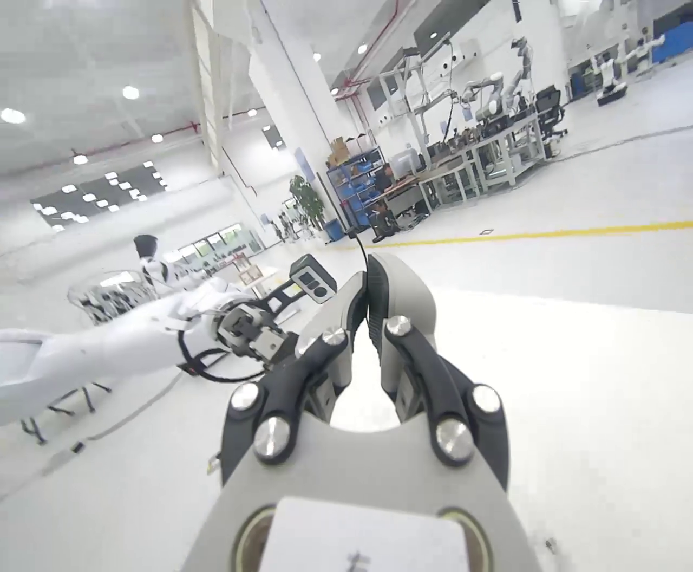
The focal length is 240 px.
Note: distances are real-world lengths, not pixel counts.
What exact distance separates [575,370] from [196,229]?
7.41 meters

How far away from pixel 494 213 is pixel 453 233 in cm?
57.0

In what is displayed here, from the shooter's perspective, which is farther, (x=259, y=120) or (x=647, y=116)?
(x=259, y=120)

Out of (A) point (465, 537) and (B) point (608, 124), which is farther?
(B) point (608, 124)

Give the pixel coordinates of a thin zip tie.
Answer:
[361, 248]

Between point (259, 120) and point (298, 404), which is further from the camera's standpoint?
point (259, 120)

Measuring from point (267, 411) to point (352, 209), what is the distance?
504.1 cm

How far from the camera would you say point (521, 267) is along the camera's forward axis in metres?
1.83

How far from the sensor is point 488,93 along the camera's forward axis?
356.7 cm

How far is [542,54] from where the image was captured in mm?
4508

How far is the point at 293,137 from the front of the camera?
4.50 meters

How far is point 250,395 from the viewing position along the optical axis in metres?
0.07

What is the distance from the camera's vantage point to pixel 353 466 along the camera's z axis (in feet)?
0.17

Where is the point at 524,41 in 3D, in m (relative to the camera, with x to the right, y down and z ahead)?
(2.224, -3.201, 3.418)

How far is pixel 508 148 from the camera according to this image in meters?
3.75

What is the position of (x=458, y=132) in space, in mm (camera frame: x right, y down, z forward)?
(1603, -2370, 4236)

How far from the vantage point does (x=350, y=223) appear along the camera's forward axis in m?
5.15

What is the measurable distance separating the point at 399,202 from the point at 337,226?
158.4 cm
